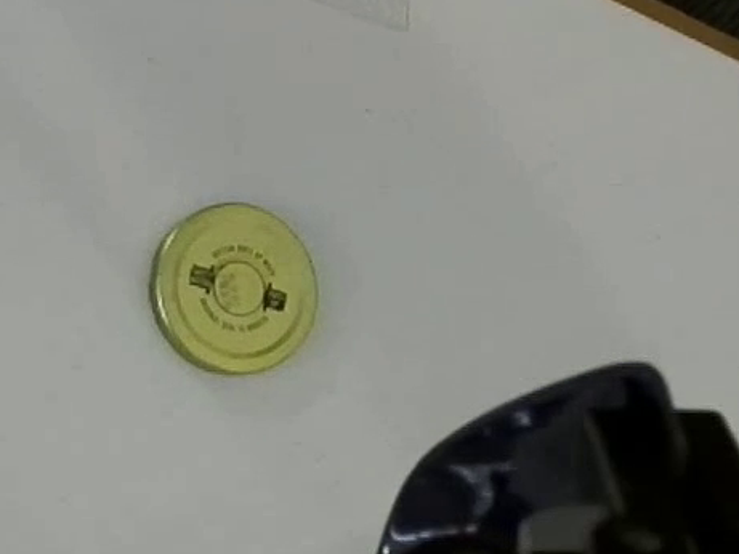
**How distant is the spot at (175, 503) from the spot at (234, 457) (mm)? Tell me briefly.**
Best guess: 29 millimetres.

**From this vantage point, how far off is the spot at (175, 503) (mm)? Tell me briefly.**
Roughly 442 millimetres.

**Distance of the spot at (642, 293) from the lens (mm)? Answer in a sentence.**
Its depth is about 571 millimetres.

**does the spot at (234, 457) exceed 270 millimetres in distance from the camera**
Yes.

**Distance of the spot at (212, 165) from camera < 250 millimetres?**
No.

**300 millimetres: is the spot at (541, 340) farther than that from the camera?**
Yes.

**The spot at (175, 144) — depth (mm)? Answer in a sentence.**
I'd estimate 464 millimetres.

